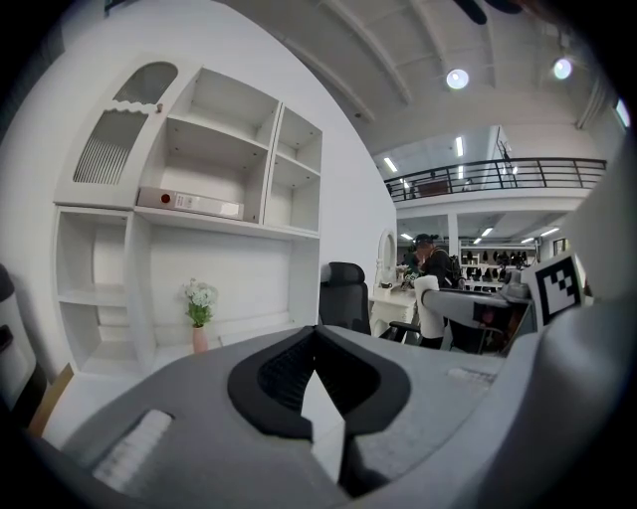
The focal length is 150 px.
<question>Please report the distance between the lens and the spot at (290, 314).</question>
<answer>Somewhere near 86.7 cm.</answer>
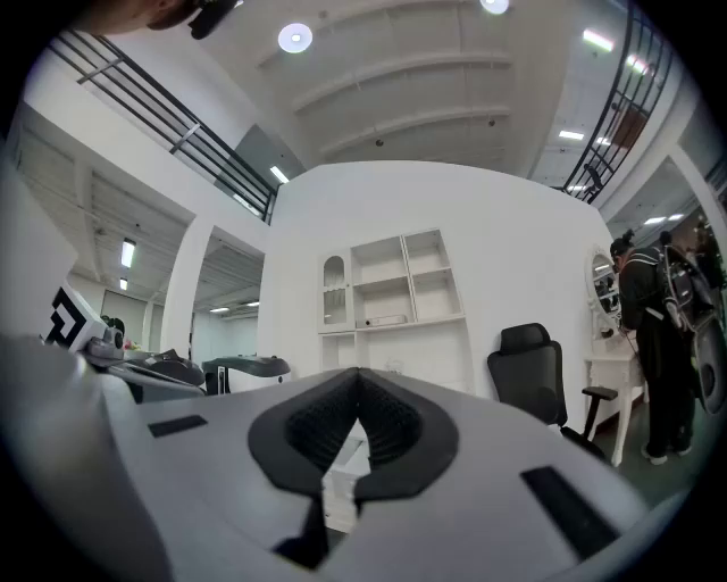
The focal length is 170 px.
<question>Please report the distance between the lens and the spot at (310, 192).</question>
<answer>Somewhere near 221.1 cm.</answer>
